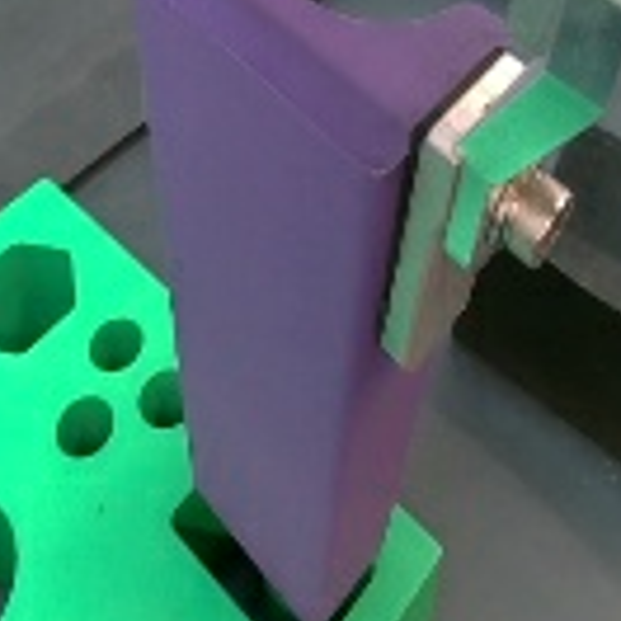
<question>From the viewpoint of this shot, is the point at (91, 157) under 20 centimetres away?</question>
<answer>no</answer>
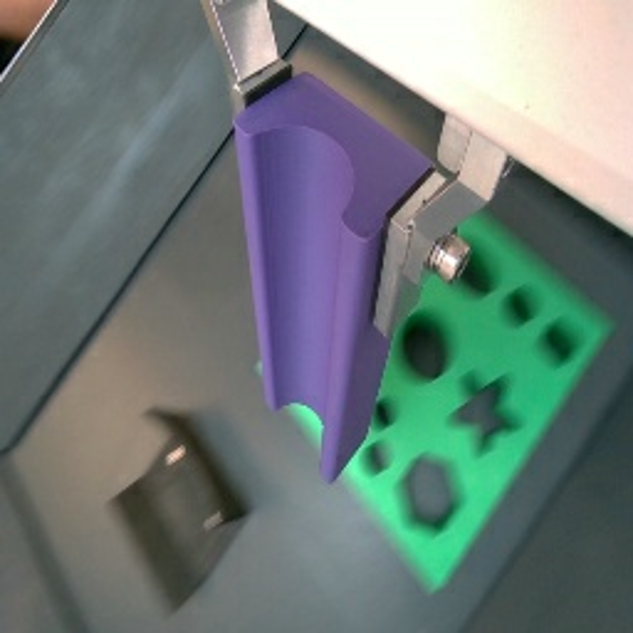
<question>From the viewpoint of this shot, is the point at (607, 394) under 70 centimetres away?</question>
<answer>yes</answer>
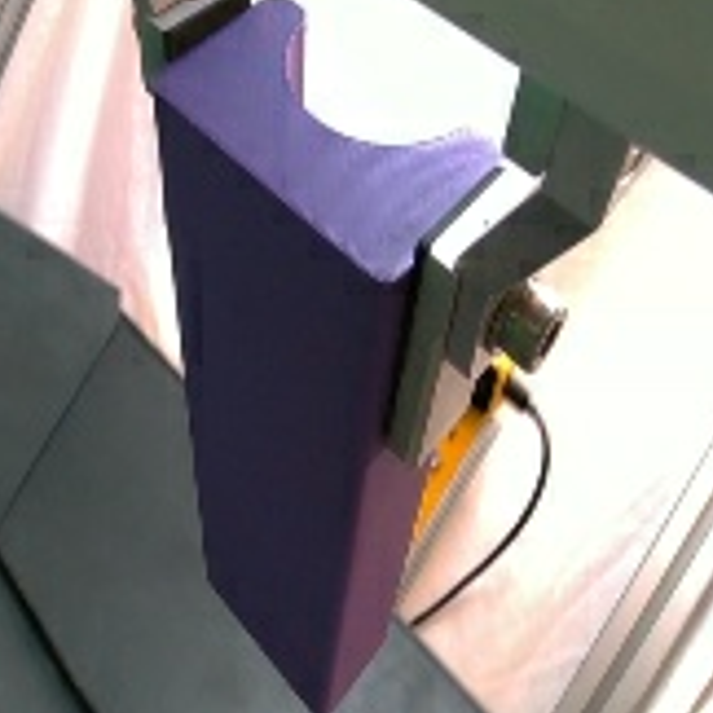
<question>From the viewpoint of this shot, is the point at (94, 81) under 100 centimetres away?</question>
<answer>yes</answer>
